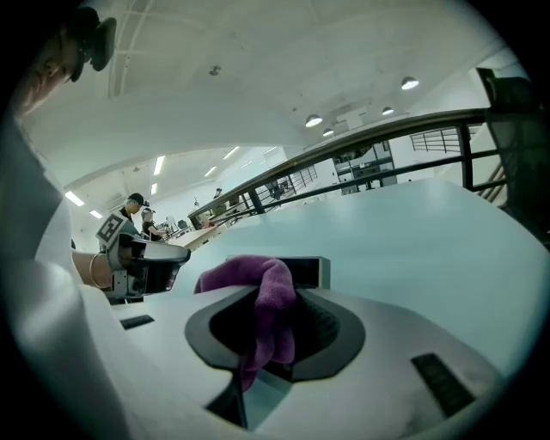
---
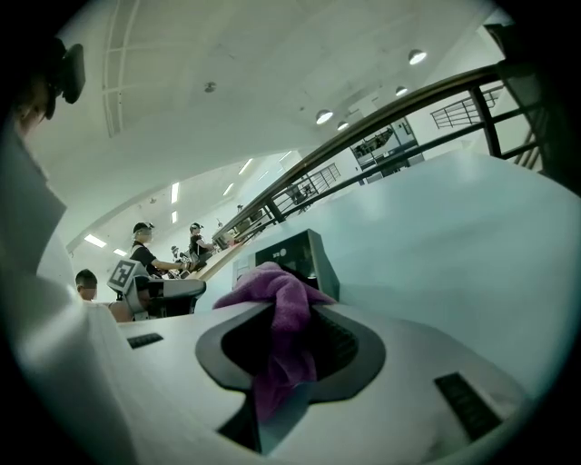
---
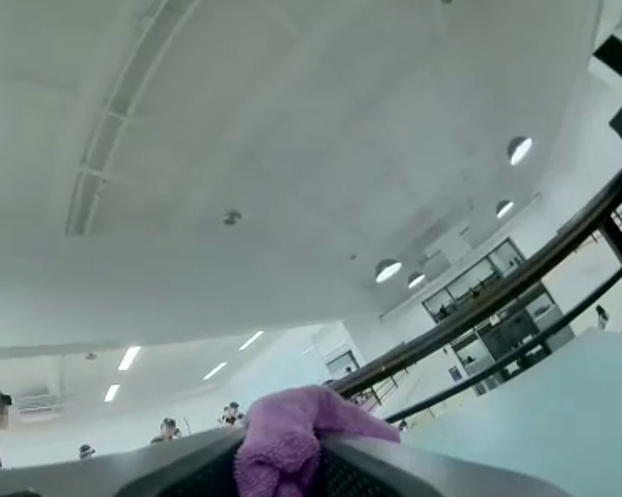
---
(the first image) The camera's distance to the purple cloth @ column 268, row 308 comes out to 79 mm.
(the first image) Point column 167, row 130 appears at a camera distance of 1601 mm.
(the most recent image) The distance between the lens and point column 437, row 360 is 6350 mm.
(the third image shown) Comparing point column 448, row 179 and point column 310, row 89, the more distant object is point column 448, row 179.
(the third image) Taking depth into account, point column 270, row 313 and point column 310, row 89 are 2992 mm apart.
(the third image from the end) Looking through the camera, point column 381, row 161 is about 5177 mm away.
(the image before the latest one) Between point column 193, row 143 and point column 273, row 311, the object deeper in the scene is point column 193, row 143.
